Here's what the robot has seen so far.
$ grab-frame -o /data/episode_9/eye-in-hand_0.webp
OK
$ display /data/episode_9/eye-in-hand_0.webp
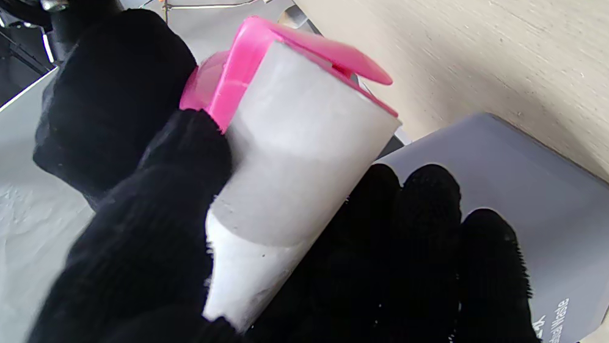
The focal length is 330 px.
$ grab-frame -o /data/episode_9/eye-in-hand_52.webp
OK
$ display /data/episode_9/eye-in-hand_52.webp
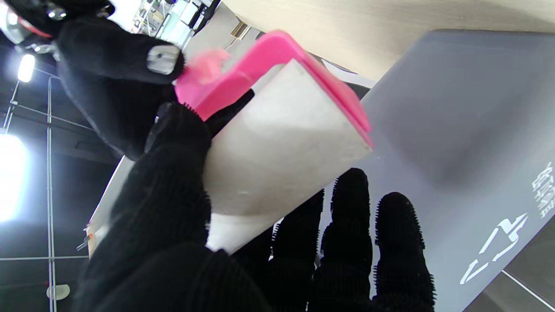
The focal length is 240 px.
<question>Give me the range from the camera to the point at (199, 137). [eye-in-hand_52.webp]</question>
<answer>90mm</answer>
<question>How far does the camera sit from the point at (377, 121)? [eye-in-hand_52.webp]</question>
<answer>243mm</answer>
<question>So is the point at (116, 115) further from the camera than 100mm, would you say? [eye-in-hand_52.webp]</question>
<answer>yes</answer>
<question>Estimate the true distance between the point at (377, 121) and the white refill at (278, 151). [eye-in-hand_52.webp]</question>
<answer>187mm</answer>
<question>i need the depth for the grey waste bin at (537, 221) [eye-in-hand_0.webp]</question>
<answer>201mm</answer>
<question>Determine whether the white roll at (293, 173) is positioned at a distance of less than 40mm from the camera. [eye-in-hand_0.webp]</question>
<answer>no</answer>
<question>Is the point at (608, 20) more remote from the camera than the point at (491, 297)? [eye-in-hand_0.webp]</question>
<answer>yes</answer>
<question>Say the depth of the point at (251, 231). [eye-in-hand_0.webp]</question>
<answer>103mm</answer>
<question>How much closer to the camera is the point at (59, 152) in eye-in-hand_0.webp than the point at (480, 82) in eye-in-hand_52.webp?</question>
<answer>48mm</answer>
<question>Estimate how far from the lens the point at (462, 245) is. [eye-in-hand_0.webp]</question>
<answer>109mm</answer>
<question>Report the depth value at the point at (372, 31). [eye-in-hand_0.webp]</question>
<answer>430mm</answer>
